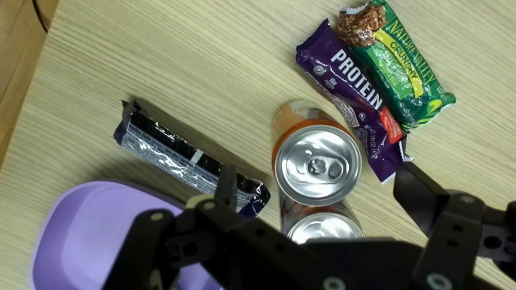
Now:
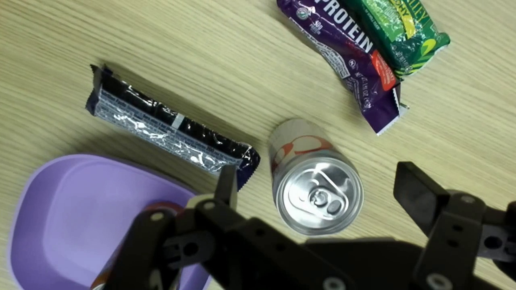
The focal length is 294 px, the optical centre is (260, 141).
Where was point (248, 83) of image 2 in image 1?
[264, 125]
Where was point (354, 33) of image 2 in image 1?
[366, 90]
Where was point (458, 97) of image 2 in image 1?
[462, 151]
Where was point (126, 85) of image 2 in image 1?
[153, 121]
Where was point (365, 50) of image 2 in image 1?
[375, 107]
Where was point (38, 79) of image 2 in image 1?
[73, 108]
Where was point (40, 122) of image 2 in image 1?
[71, 147]
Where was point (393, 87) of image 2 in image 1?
[399, 140]
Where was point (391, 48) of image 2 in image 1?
[399, 105]
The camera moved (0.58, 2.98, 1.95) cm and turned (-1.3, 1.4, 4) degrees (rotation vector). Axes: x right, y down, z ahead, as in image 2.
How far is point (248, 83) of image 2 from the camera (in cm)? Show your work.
Same point in image 1: (264, 125)
Lens distortion: small
With the camera's turn undone = (264, 125) rotated by (1.3, -1.4, -4) degrees = (255, 118)
Shift in y = 118 - 83 = 35 px
Pixels from centre = 118 - 141 = -23 px
Depth = (focal length * move down - pixels from centre * move ahead) / shift = (294 * 2.98 - (-23) * 1.95) / 35 = (876.12 - (-44.85)) / 35 = 920.97 / 35 = 26.3 cm
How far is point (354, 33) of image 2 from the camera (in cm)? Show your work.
Same point in image 1: (366, 90)
Lens distortion: small
With the camera's turn undone = (366, 90) rotated by (1.3, -1.4, -4) degrees = (354, 77)
Shift in y = 77 - 33 = 44 px
Pixels from centre = 77 - 141 = -64 px
Depth = (focal length * move down - pixels from centre * move ahead) / shift = (294 * 2.98 - (-64) * 1.95) / 44 = (876.12 - (-124.8)) / 44 = 1000.92 / 44 = 22.7 cm
